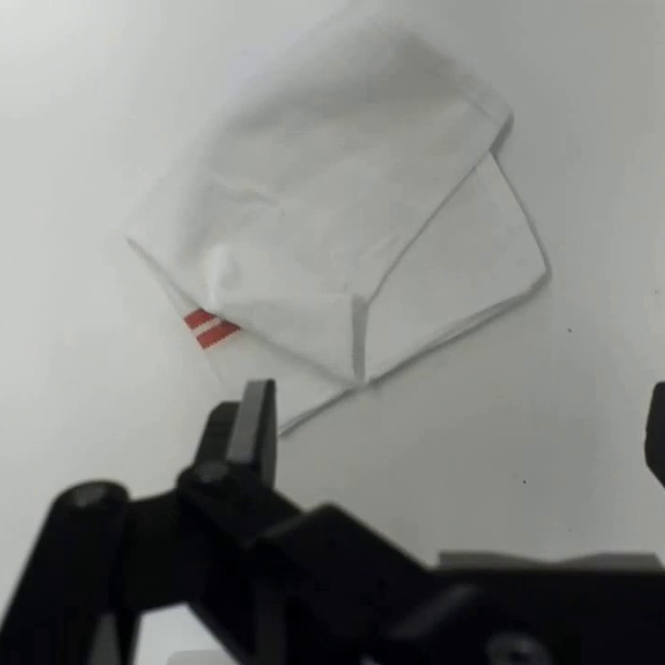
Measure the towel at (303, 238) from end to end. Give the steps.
Real span ~ 23.8 cm
Edge pixels: (183, 318), (505, 105)
Span in the image = sqrt((505 - 183)**2 + (318 - 105)**2) = 386 px
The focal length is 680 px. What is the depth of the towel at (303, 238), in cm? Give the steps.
Distance from the camera = focal length * real span / span in the image = 680 * 23.8 / 386 = 41.9 cm
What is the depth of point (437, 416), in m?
0.442
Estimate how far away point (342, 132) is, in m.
0.405
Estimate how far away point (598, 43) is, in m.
0.393
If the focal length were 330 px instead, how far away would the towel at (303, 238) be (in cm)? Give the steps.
Distance from the camera = focal length * real span / span in the image = 330 * 23.8 / 386 = 20.3 cm
